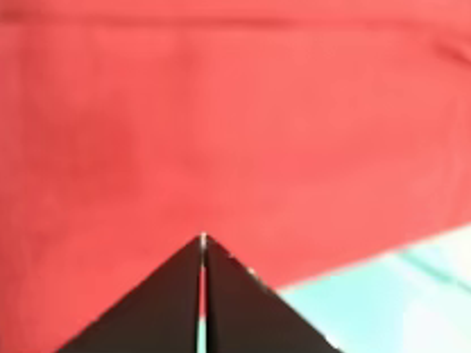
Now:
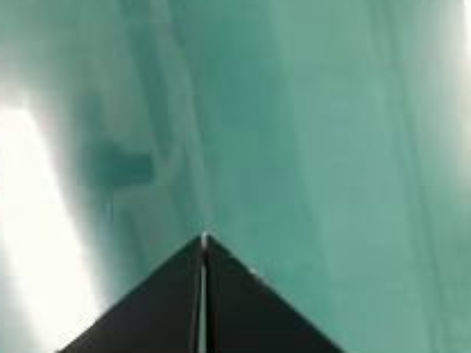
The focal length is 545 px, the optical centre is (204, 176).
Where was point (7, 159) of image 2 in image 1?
out of view
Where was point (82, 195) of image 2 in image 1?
out of view
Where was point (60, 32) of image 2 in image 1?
out of view
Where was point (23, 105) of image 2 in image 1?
out of view
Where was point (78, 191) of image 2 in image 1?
out of view
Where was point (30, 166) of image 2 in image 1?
out of view
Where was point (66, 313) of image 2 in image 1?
out of view
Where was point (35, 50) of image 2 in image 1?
out of view
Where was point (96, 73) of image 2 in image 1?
out of view
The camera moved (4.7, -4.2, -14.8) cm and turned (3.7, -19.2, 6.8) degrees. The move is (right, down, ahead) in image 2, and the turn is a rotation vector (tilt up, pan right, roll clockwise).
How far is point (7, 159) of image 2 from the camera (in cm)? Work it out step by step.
In image 1: out of view, so can't triangulate
Estimated depth ≈ 36.2 cm
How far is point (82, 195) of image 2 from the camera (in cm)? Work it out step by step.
In image 1: out of view, so can't triangulate
Estimated depth ≈ 37.4 cm
